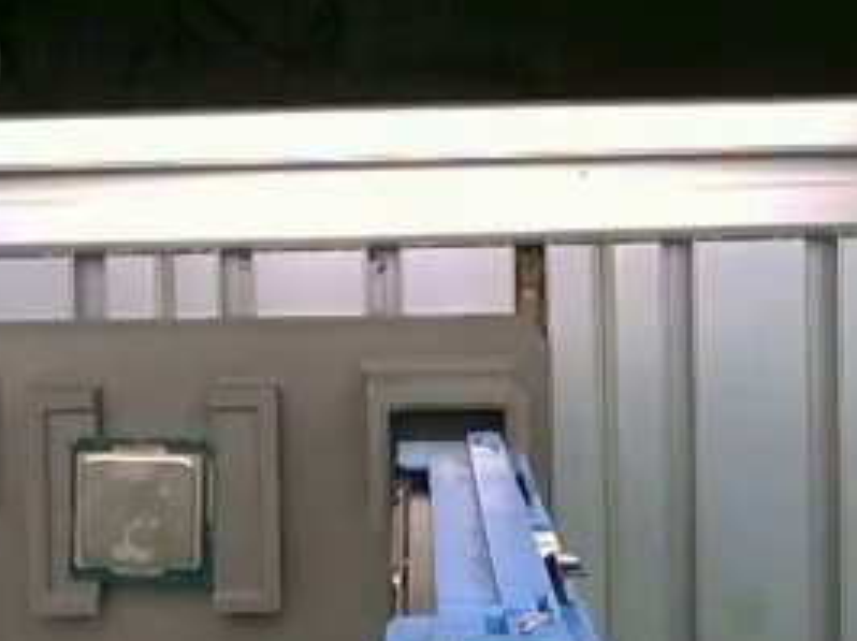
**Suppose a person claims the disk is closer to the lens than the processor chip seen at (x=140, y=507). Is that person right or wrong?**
Right.

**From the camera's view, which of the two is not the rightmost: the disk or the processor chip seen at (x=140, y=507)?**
The processor chip.

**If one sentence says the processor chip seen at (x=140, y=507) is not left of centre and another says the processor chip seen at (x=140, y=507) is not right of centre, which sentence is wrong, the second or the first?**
The first.

